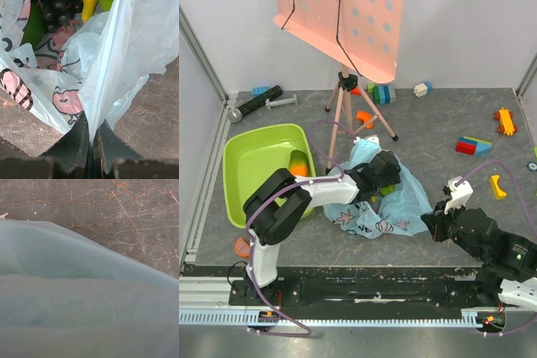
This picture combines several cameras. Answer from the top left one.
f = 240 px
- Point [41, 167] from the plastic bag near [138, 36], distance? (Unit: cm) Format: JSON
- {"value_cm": 13.2}
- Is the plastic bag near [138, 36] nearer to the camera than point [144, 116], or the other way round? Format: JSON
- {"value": "plastic bag near [138, 36]"}
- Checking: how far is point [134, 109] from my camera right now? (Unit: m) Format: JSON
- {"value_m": 0.307}
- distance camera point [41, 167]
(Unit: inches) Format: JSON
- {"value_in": 1.3}
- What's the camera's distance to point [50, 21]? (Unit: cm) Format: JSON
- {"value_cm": 34.4}
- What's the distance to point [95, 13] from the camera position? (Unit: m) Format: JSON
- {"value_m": 0.335}
